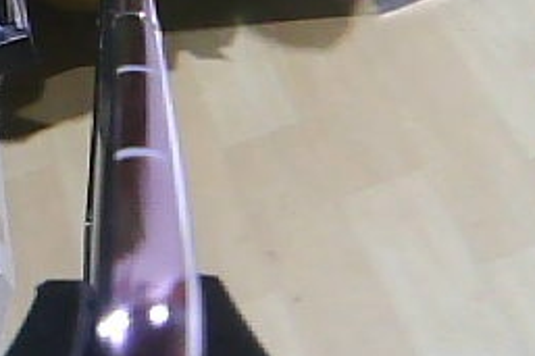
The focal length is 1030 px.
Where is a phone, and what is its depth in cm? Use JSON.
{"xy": [134, 173], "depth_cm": 11.3}
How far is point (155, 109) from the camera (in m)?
0.127
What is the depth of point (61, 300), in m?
0.109
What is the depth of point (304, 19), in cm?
162.4
